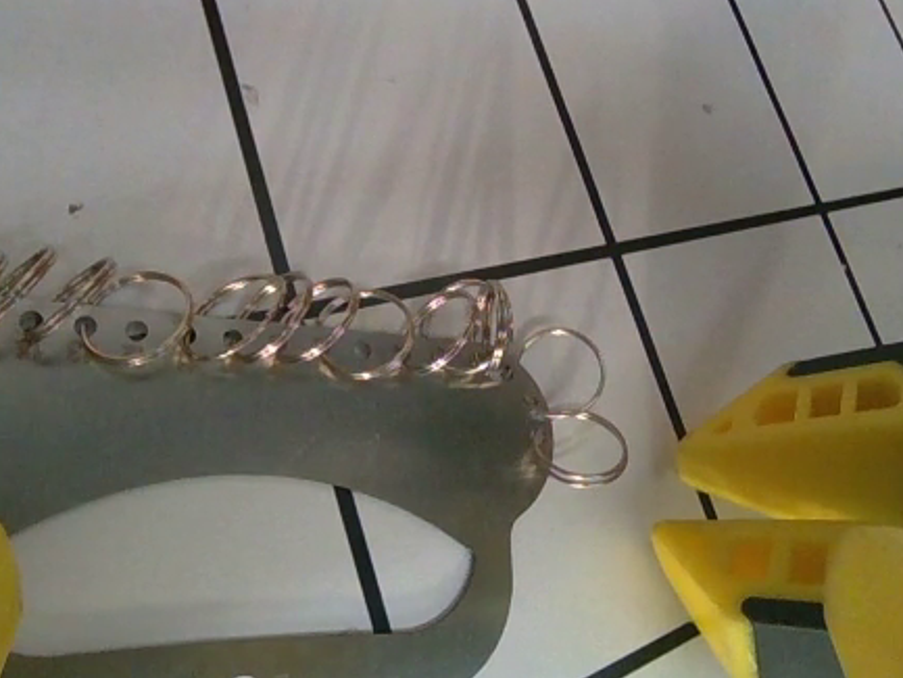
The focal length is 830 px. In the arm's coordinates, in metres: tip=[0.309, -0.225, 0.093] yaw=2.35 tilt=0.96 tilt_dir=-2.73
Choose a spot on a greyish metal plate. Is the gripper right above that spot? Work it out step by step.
Greyish metal plate: at (5, 437)
Spot straight below the gripper: (227, 588)
Error right in the picture: about -0.045 m
Error up in the picture: about 0.025 m
Picture right, in the arm's axes = (cos(yaw), sin(yaw)) = (cos(2.35), sin(2.35)) = (-0.703, 0.711)
Picture up, in the arm's axes = (-sin(yaw), cos(yaw)) = (-0.711, -0.703)
Move = error right * picture right + error up * picture up = -0.045 * (-0.703, 0.711) + 0.025 * (-0.711, -0.703) = (0.014, -0.050) m
Target = tip + move = (0.309, -0.225) + (0.014, -0.050) = (0.323, -0.275) m
Length of the move = sqrt(0.014^2 + (-0.050)^2) = 0.052 m
Lined up (within 0.02 m)? 0.052 >= 0.02, so no
